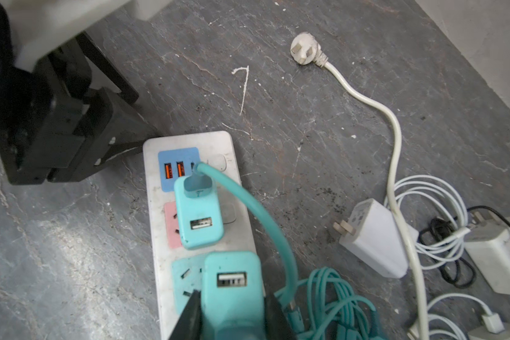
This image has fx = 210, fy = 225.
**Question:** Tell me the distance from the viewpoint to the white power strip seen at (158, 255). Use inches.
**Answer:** About 6.0 in.

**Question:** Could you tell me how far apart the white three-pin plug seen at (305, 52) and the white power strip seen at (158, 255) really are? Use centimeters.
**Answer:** About 26.9 cm.

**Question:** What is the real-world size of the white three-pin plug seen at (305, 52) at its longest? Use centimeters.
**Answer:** About 4.7 cm.

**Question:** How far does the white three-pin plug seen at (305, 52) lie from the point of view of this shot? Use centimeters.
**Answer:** About 25.6 cm.

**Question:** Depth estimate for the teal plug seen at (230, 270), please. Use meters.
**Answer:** About 0.083 m.

